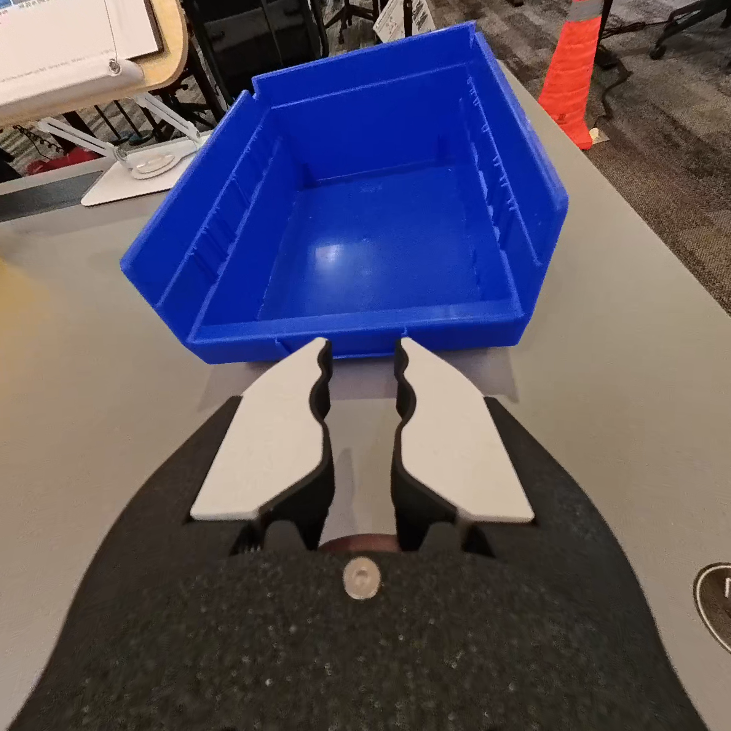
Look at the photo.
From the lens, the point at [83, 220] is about 450 mm away.
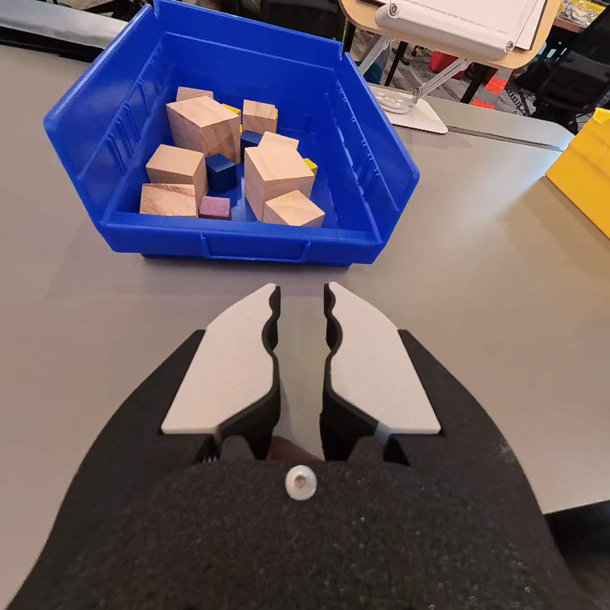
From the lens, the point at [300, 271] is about 241 mm away.
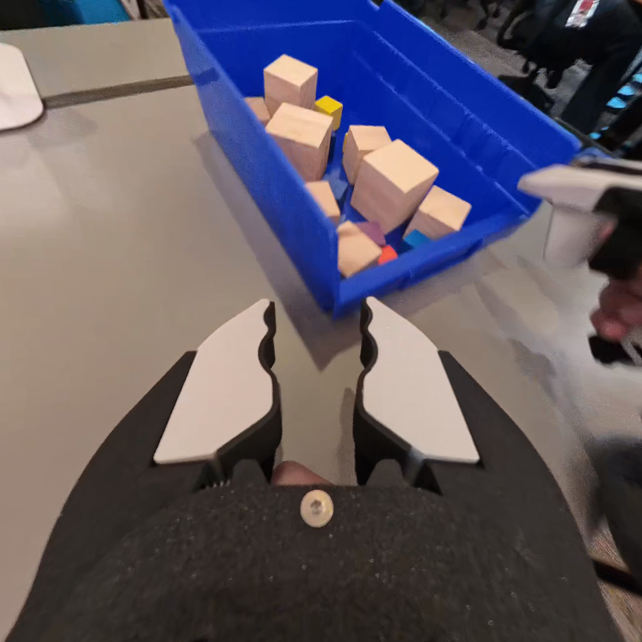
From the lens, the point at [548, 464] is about 193 mm away.
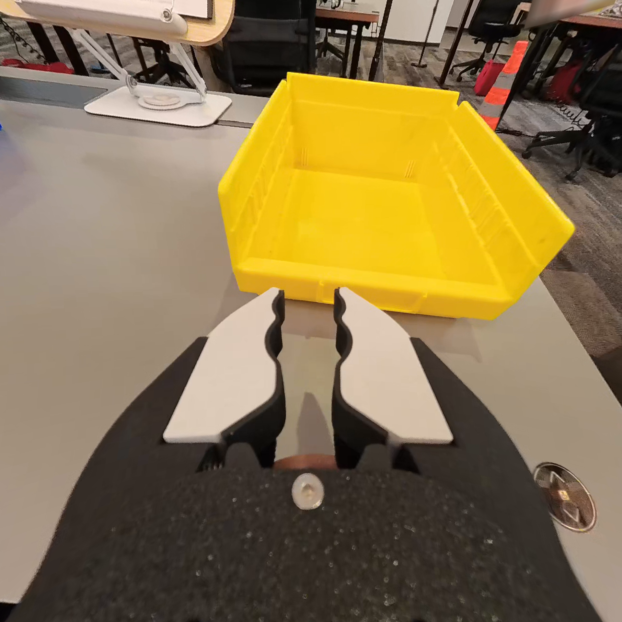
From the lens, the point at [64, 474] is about 150 mm away.
